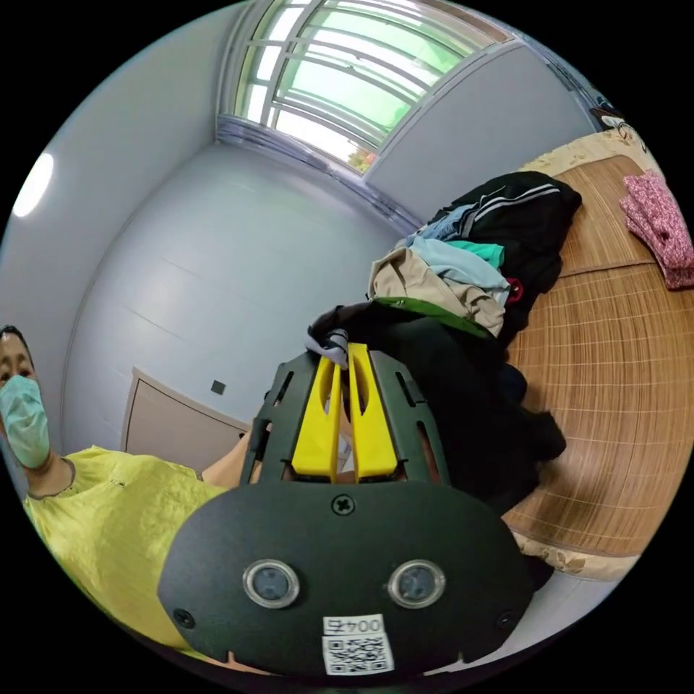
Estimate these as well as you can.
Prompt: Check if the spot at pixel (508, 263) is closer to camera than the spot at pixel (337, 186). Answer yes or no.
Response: Yes

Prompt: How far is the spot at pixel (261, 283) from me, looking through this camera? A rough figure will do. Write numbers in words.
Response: Two hundred ten centimetres

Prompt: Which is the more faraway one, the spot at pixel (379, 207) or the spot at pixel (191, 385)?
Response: The spot at pixel (379, 207)

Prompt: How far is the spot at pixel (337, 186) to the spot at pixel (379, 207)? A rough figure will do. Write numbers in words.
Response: Seventy centimetres

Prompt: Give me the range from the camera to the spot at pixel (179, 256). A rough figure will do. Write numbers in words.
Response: One hundred seventy-one centimetres

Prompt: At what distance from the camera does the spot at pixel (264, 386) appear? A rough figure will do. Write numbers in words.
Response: Two hundred ten centimetres

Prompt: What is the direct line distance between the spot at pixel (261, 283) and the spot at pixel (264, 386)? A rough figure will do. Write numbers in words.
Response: One hundred seventeen centimetres

